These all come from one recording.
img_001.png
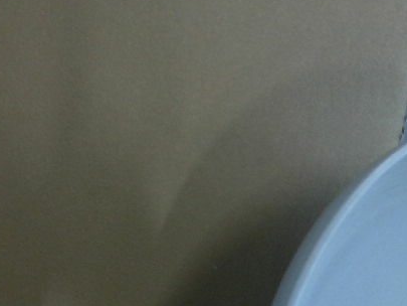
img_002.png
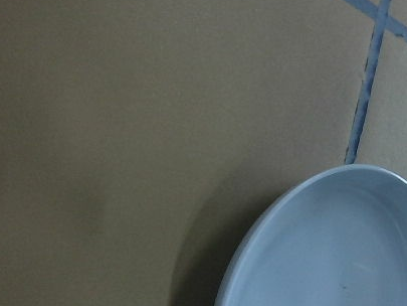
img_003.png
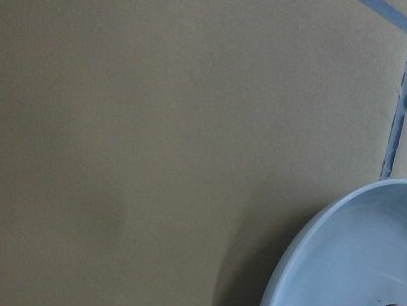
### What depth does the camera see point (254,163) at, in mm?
The z-distance from the camera to point (254,163) is 250 mm.

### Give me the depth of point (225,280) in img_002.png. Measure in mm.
The z-distance from the camera to point (225,280) in img_002.png is 229 mm.

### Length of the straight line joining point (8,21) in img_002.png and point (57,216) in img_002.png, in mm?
Between point (8,21) in img_002.png and point (57,216) in img_002.png, the distance is 83 mm.

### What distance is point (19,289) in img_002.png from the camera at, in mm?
Point (19,289) in img_002.png appears at a camera distance of 198 mm.

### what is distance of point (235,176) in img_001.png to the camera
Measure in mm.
The distance between the camera and point (235,176) in img_001.png comes out to 168 mm.

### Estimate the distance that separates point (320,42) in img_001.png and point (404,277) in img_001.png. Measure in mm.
In the real scene, point (320,42) in img_001.png and point (404,277) in img_001.png are separated by 106 mm, point to point.

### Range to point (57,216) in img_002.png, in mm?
Point (57,216) in img_002.png appears at a camera distance of 207 mm.

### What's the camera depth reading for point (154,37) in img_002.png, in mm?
From the lens, point (154,37) in img_002.png is about 230 mm away.

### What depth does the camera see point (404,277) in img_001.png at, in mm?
Point (404,277) in img_001.png is at a depth of 197 mm.

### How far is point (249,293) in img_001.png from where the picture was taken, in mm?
Point (249,293) in img_001.png appears at a camera distance of 172 mm.

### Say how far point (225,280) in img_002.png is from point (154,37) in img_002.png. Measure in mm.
Measured point to point, point (225,280) in img_002.png and point (154,37) in img_002.png are 123 mm apart.

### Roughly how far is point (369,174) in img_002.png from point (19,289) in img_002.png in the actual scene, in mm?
The 3D distance between point (369,174) in img_002.png and point (19,289) in img_002.png comes to 200 mm.

